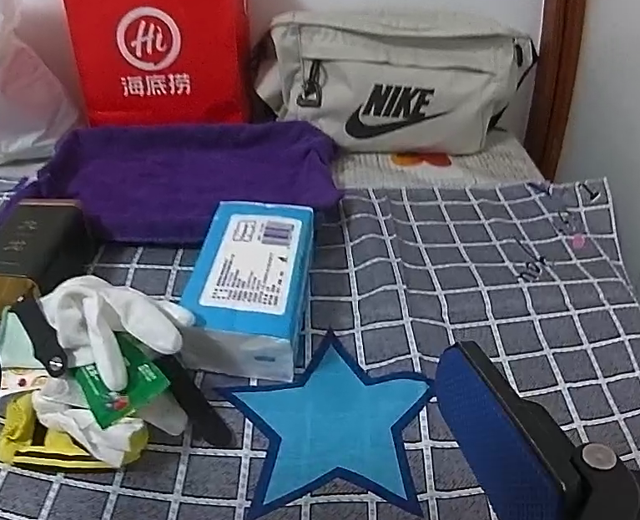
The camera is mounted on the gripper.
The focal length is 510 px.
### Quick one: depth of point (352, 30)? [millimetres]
602 mm

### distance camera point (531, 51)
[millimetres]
730 mm

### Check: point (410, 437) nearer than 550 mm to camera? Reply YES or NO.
YES

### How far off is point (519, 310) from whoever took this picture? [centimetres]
45.2 cm

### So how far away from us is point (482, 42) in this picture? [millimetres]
621 mm

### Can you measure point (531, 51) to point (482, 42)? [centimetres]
17.0 cm

